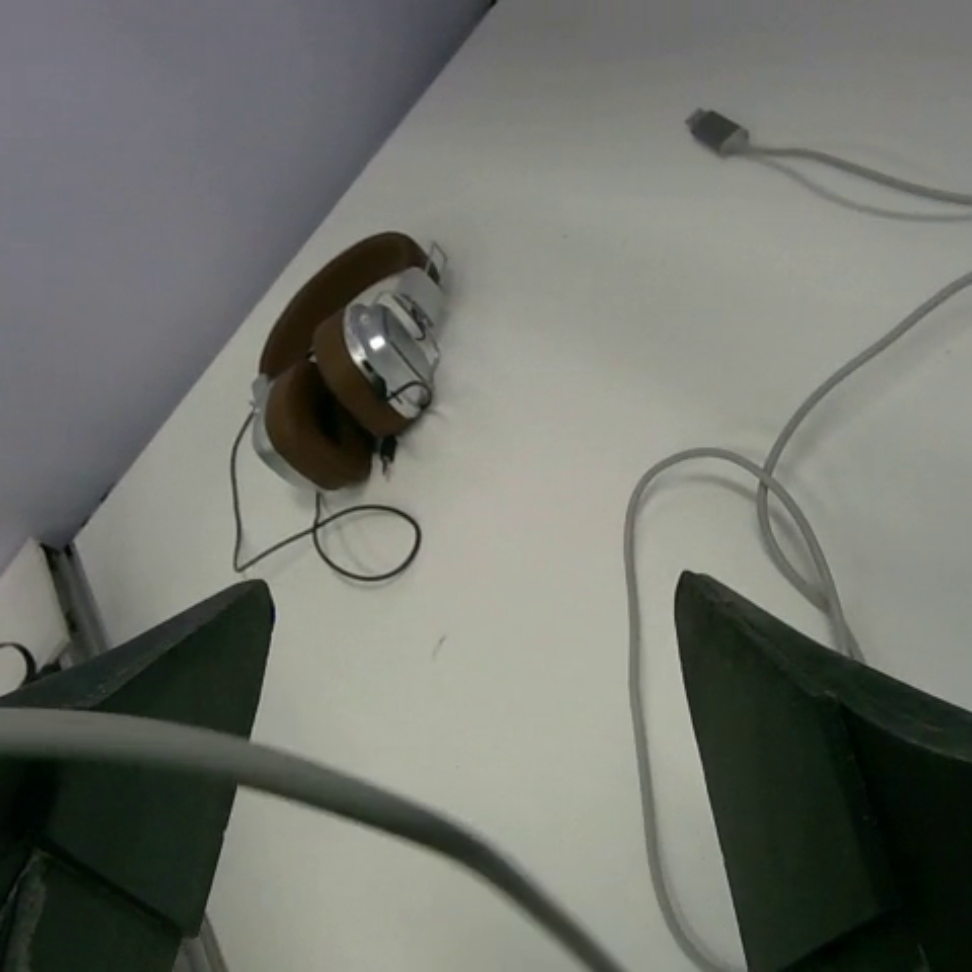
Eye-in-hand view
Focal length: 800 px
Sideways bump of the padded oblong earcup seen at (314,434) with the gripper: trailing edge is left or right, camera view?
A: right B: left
A
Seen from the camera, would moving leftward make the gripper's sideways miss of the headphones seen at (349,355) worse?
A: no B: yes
A
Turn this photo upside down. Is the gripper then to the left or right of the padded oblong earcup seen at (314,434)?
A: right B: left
B
